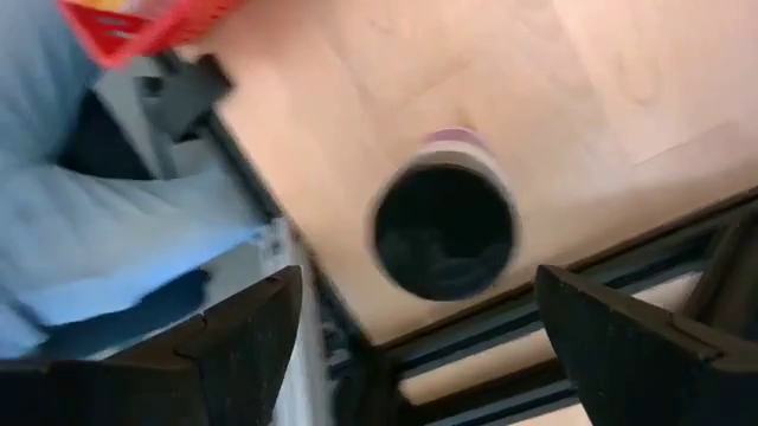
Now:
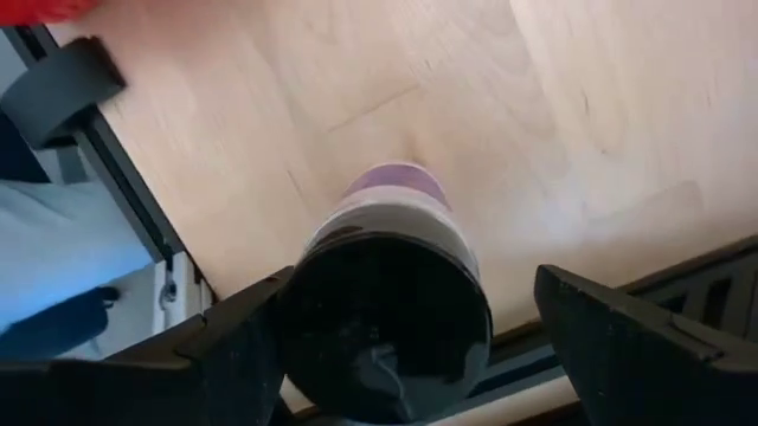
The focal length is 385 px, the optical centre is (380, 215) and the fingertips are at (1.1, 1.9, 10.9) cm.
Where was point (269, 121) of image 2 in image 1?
[344, 104]
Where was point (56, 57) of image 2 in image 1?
[184, 72]
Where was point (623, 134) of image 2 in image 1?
[656, 84]
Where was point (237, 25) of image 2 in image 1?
[315, 29]
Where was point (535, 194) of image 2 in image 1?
[578, 147]
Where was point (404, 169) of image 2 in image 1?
[456, 133]
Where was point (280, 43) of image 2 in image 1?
[349, 39]
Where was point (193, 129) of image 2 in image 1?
[286, 115]
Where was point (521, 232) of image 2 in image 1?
[565, 183]
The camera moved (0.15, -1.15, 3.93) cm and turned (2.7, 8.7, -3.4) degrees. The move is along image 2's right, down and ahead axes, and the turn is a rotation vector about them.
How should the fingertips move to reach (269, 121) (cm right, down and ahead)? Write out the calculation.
Match in image 1: (344, 104)
Lens distortion: small
Without the rotation = (344, 104) rotated by (-2.7, -8.7, 3.4) degrees = (291, 117)
Disparity in x = 291 − 269 = 22 px
Pixels from centre = 291 − 380 = -89 px
Depth = (focal length × move right − pixels from centre × move ahead) ÷ disparity = (385 × 0.15 − (-89) × 3.93) ÷ 22 = (57.75 − (-349.77)) ÷ 22 = 407.52 ÷ 22 = 18.5 cm
Right of the camera = (x − centre x) × depth ÷ focal length = (269 − 380) × 18.5 ÷ 385 = -5.3 cm
Down from the camera = (y − centre y) × depth ÷ focal length = (121 − 215) × 18.5 ÷ 385 = -4.5 cm
Offset = (right, down, depth) − fingertips = (-5.3, -4.5, 18.5) − (1.1, 1.9, 10.9) = (-6.4, -6.4, 7.6) cm
Between the fingers? no
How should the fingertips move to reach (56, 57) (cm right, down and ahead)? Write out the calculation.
Match in image 1: (184, 72)
Lens distortion: small
Without the rotation = (184, 72) rotated by (-2.7, -8.7, 3.4) degrees = (118, 66)
Disparity in x = 118 − 56 = 62 px
Pixels from centre = 118 − 380 = -262 px
Depth = (focal length × move right − pixels from centre × move ahead) ÷ disparity = (385 × 0.15 − (-262) × 3.93) ÷ 62 = (57.75 − (-1029.66)) ÷ 62 = 1087.41 ÷ 62 = 17.5 cm
Right of the camera ≈ -14.9 cm
Down from the camera ≈ -7.3 cm
Offset = (right, down, depth) − fingertips = (-14.9, -7.3, 17.5) − (1.1, 1.9, 10.9) = (-16.0, -9.2, 6.6) cm
Between the fingers? no
